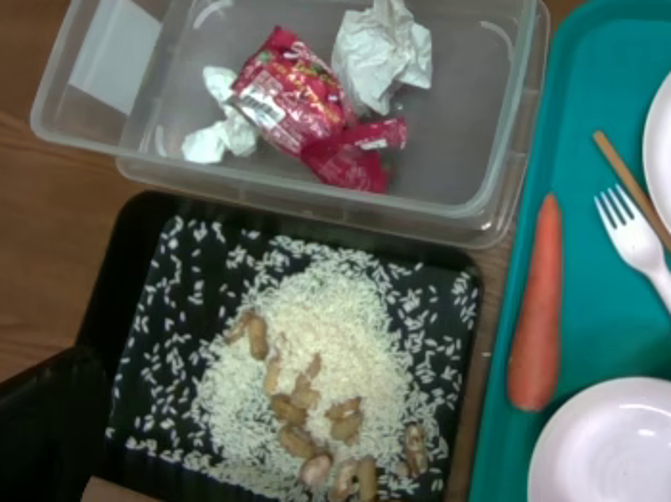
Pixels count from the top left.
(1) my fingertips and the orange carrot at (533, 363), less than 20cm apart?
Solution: No.
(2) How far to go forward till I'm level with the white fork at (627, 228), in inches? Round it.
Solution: Around 10in.
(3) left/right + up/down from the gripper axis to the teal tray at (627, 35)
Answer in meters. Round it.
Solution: 0.15m to the right / 0.04m down.
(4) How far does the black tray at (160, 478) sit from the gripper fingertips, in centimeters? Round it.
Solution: Around 40cm.
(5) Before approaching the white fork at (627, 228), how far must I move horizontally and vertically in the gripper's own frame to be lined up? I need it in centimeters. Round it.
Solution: 14cm to the right / 13cm down.
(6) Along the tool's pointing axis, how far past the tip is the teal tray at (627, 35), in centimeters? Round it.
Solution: Around 36cm.
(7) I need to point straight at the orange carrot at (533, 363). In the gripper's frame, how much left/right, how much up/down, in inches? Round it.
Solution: 3in to the right / 7in down.
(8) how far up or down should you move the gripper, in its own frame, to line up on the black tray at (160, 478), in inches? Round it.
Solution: 12in down.
